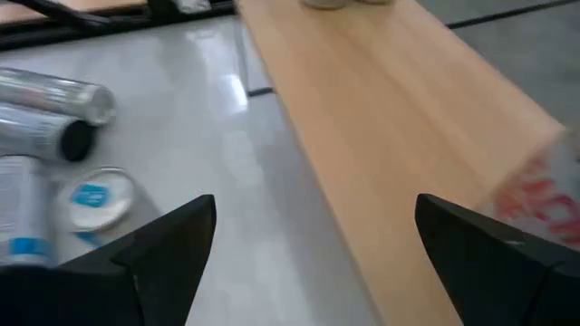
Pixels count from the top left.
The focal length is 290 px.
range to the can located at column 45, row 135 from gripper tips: 379 mm
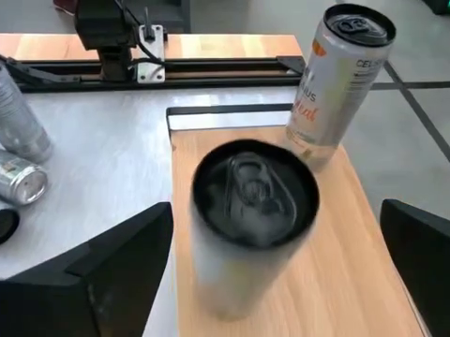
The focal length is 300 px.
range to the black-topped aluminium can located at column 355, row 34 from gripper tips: 172 mm
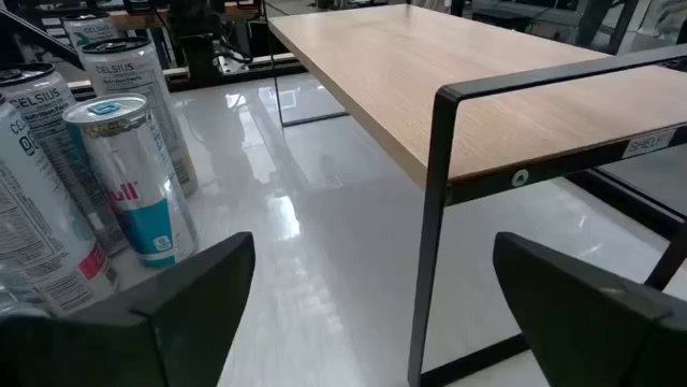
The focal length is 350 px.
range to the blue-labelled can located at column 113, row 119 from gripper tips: 206 mm
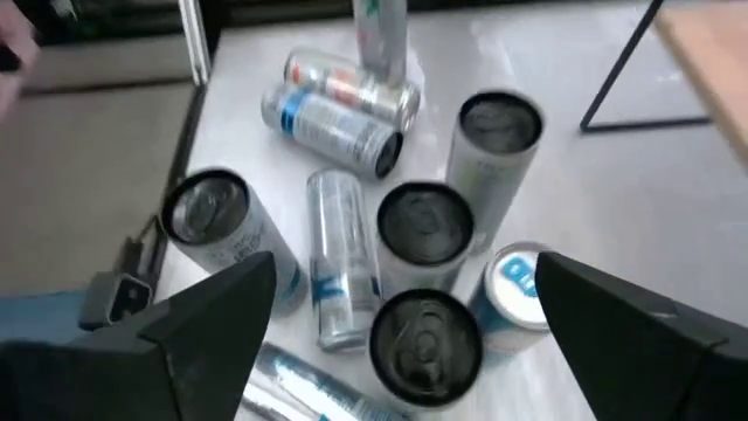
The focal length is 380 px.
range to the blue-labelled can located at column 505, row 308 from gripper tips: 121 mm
